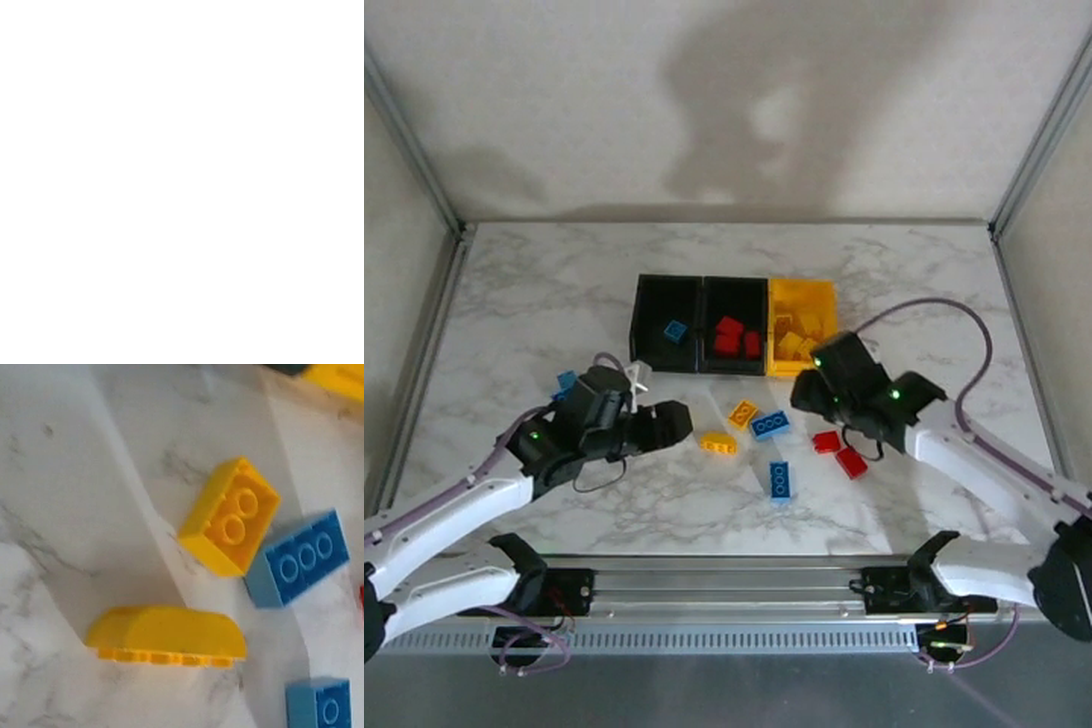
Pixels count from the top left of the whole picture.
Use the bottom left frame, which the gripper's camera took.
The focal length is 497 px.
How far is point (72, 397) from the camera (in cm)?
20.5
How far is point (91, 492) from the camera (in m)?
0.21
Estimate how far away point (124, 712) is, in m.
0.22
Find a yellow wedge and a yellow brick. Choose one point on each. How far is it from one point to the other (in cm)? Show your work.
Yellow wedge: at (166, 636), depth ~ 19.5 cm
Yellow brick: at (232, 517), depth ~ 23.0 cm
Difference in the image plane ~ 6.0 cm
Depth difference = 23.0 - 19.5 = 3.5 cm
Distance = sqrt(difference in the image plane**2 + depth difference**2) = sqrt(6.0**2 + 3.5**2) = 6.9 cm
